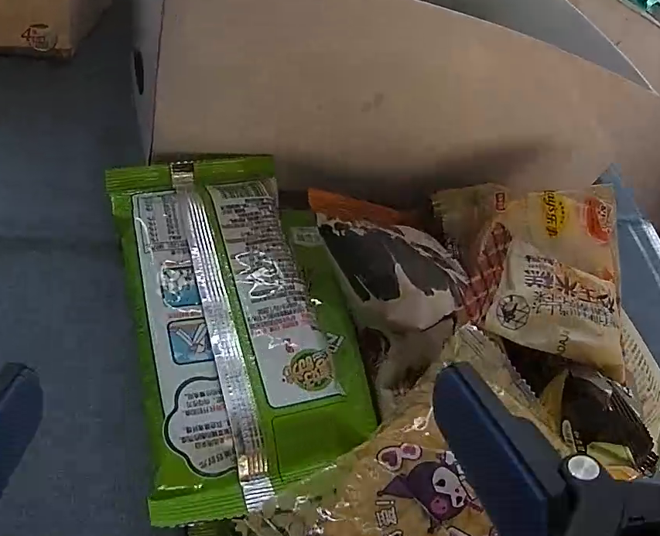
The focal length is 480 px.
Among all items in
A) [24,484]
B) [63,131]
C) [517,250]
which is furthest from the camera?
[63,131]

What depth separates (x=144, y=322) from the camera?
0.16 m

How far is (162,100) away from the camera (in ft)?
0.58

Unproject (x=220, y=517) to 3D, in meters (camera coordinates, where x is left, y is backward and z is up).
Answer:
(0.030, -0.129, -0.077)

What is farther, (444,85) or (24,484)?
(444,85)

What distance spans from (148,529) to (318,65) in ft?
0.61

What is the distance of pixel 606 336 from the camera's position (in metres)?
0.16

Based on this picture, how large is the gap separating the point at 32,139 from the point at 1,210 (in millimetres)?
50

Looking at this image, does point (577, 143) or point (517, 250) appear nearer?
point (517, 250)

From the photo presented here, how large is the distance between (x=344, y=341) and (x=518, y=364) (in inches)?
2.77

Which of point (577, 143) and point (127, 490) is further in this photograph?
point (577, 143)

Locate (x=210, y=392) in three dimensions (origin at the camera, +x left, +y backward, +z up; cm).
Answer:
(3.7, -14.7, -4.1)

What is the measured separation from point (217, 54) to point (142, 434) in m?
0.14

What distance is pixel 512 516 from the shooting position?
7.7cm

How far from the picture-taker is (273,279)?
0.577 feet

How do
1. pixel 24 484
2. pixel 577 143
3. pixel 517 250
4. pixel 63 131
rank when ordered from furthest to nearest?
1. pixel 577 143
2. pixel 63 131
3. pixel 517 250
4. pixel 24 484

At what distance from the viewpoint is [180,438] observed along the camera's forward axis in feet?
0.45

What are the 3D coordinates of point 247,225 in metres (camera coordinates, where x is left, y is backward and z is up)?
(0.033, -0.187, 0.017)

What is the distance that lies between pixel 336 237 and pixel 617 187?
34.1 cm

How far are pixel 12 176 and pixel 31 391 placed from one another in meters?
0.15

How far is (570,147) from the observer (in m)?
0.25

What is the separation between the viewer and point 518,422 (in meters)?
0.09

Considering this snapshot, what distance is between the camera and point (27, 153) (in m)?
0.20
